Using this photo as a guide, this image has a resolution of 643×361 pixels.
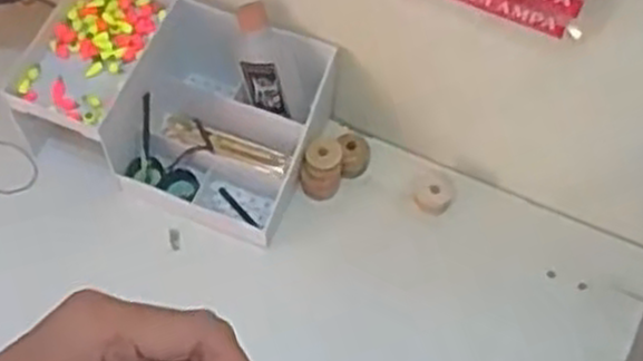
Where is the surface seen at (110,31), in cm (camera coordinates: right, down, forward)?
(-17.4, -12.2, 72.5)

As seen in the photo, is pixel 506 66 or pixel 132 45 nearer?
pixel 506 66

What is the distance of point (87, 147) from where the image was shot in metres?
0.753

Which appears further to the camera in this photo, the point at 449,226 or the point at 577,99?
the point at 449,226

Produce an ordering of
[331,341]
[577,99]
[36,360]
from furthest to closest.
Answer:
[331,341] > [577,99] > [36,360]

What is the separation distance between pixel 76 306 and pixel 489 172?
50.8cm

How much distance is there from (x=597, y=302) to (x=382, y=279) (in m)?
0.171

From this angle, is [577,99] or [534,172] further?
[534,172]

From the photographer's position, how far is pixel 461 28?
24.46 inches

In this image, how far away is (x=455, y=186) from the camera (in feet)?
2.490

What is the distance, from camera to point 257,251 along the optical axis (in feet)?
2.382

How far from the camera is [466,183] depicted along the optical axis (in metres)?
0.762

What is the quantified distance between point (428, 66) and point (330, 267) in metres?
0.183

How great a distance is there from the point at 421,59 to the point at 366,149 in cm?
11.5

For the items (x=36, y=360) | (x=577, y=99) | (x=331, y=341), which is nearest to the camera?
(x=36, y=360)

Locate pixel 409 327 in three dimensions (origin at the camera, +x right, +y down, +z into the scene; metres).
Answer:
(0.071, 0.120, 0.713)

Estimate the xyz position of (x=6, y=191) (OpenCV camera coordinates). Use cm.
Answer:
(-27.6, 0.9, 75.0)

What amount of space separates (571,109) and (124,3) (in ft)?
1.208

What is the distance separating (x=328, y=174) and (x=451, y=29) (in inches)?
6.66

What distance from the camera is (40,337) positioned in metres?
0.295

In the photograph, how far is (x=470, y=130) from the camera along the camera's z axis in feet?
2.368

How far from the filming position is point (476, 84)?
0.669 metres

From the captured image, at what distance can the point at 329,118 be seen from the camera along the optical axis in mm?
790
